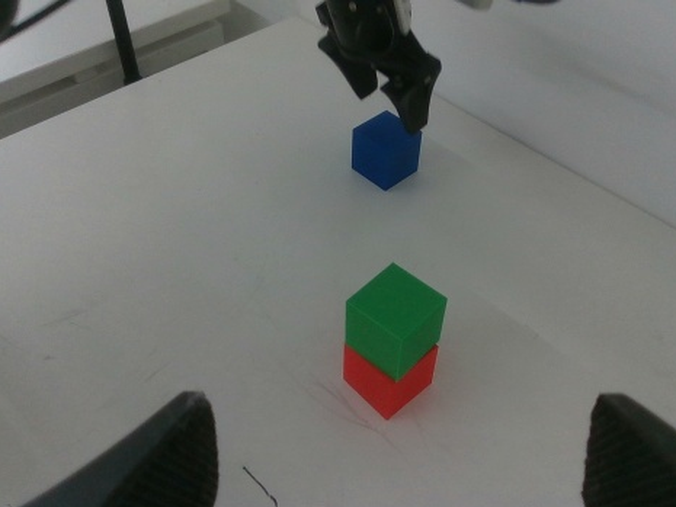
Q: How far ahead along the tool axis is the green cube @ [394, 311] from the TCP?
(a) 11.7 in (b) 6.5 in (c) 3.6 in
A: a
